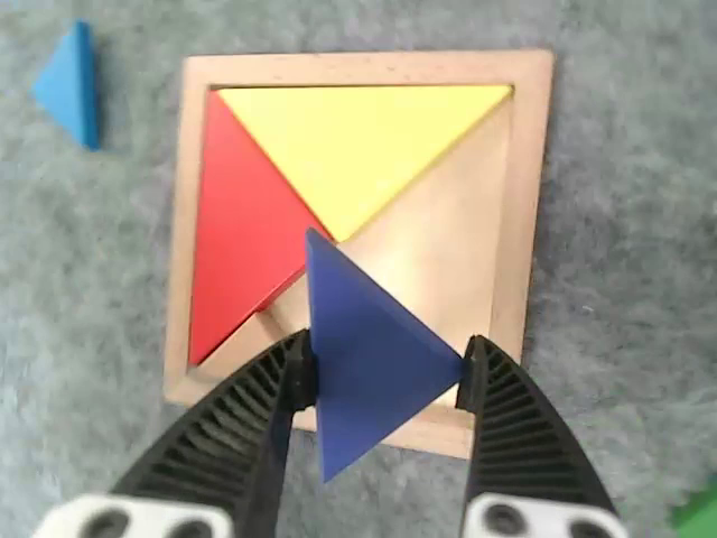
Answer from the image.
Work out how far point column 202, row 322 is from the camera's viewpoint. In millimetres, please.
179

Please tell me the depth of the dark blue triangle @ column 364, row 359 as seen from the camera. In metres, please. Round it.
0.11

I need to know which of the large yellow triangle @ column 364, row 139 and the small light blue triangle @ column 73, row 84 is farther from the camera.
small light blue triangle

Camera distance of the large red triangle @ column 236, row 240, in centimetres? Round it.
17

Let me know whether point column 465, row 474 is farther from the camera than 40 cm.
no

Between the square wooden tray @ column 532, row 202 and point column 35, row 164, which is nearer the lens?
square wooden tray @ column 532, row 202

